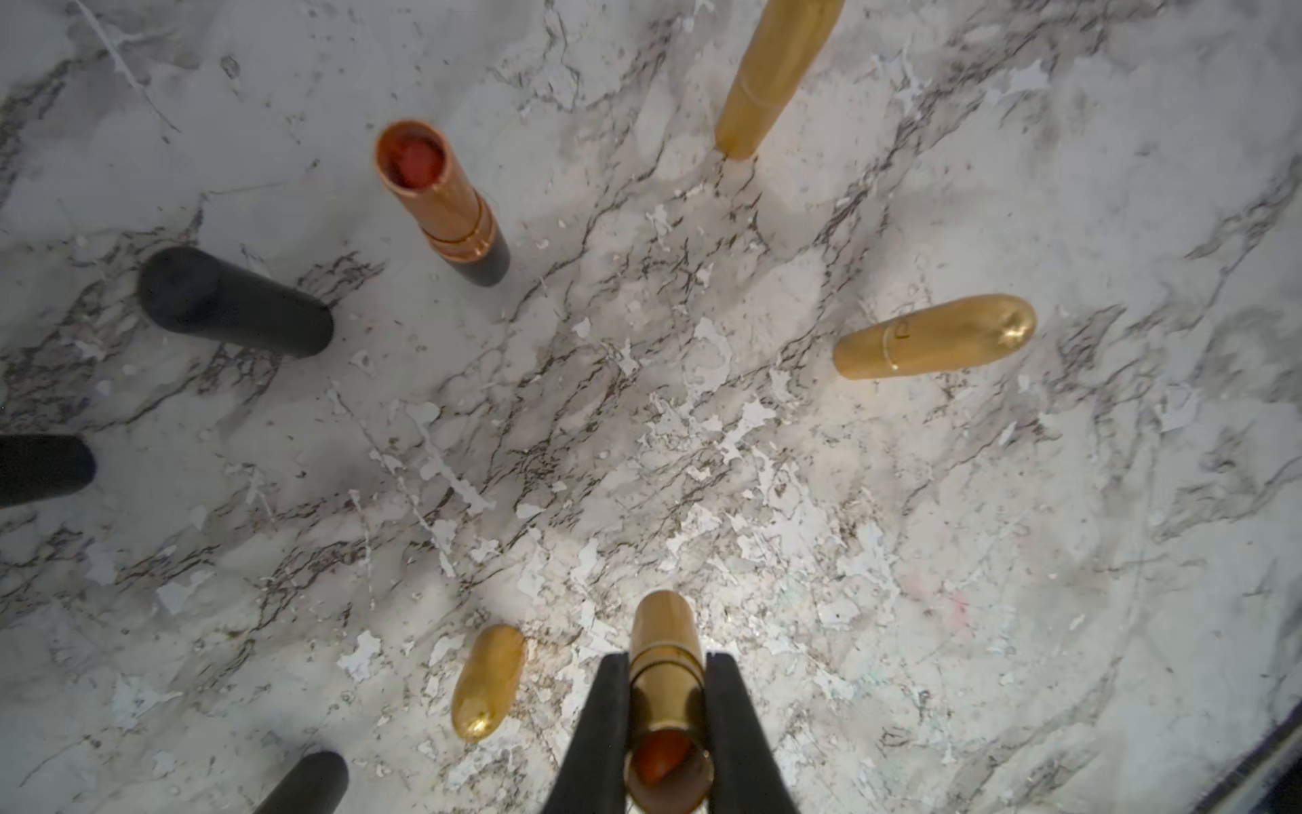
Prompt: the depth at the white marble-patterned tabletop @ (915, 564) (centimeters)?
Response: 18.9 cm.

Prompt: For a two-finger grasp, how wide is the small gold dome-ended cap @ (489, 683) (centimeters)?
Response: 1.8 cm.

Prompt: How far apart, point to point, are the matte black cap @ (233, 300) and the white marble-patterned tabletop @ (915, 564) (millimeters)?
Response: 241 mm.

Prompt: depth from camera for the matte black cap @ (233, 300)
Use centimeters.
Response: 11.3 cm.

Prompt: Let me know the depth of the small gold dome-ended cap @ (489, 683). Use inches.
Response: 5.4 in.

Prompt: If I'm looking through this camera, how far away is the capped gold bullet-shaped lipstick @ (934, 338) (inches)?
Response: 5.2 in.

